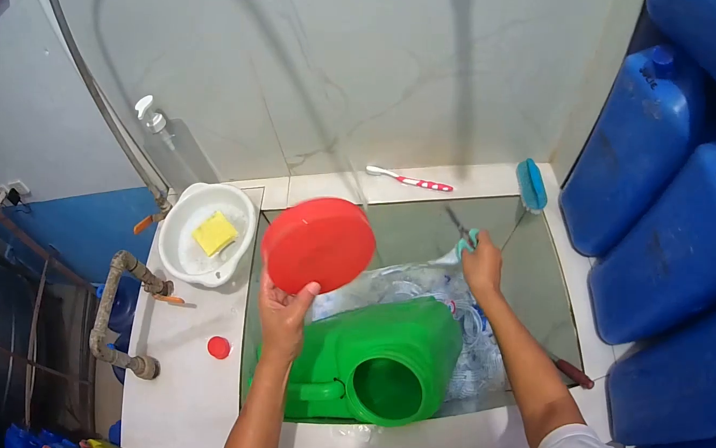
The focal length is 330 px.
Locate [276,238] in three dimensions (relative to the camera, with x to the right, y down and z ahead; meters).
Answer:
(-0.082, 0.015, 0.330)

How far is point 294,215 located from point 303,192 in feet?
1.15

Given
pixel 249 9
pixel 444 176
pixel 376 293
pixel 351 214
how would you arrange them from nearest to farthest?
pixel 351 214 → pixel 249 9 → pixel 444 176 → pixel 376 293

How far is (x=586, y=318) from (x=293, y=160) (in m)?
0.65

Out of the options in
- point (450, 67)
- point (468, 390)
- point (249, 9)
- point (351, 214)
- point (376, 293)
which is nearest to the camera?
point (351, 214)

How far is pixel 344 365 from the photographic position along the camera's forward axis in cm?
47.0

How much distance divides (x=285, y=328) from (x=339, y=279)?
3.31 inches

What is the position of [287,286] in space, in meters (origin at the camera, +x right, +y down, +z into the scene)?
(-0.076, 0.069, 0.353)

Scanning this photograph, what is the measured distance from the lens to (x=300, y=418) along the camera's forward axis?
53.0 cm

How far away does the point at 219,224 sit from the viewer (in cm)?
61.6

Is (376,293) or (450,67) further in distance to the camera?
(376,293)

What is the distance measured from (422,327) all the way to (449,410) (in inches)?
15.35

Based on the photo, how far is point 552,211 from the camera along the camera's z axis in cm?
60.5

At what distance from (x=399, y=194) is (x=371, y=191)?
0.183 ft

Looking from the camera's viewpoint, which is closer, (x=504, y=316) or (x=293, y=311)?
(x=293, y=311)

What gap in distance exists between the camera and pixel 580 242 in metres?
0.53

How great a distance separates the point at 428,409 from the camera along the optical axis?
408 mm

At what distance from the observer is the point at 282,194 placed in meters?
0.68

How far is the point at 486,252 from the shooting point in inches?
19.86

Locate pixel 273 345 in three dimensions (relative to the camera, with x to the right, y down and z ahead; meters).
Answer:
(-0.096, 0.139, 0.352)

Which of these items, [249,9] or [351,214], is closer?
[351,214]

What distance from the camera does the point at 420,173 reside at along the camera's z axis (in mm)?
675

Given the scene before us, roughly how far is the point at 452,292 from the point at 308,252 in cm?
66.8
